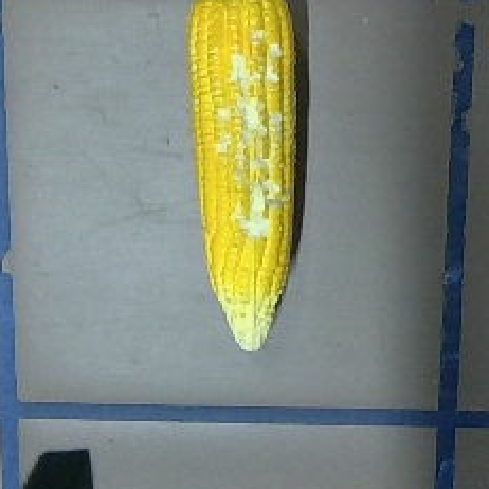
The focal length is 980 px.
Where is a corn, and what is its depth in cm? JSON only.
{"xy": [244, 102], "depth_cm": 45.2}
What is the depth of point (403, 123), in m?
0.501
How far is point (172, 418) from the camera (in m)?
0.535
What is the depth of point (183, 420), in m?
0.535
